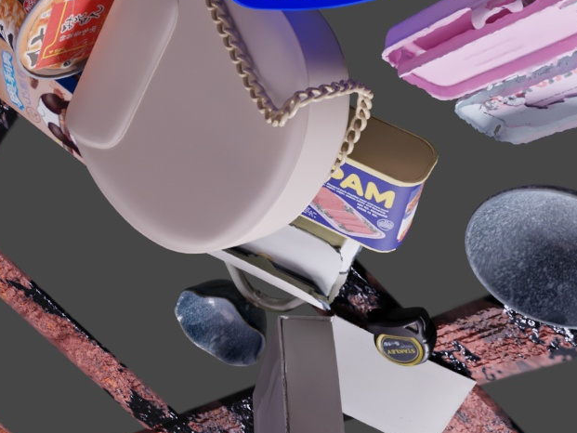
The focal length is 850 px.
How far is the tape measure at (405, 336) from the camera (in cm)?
82.1
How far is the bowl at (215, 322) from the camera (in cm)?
91.5
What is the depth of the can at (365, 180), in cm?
70.5
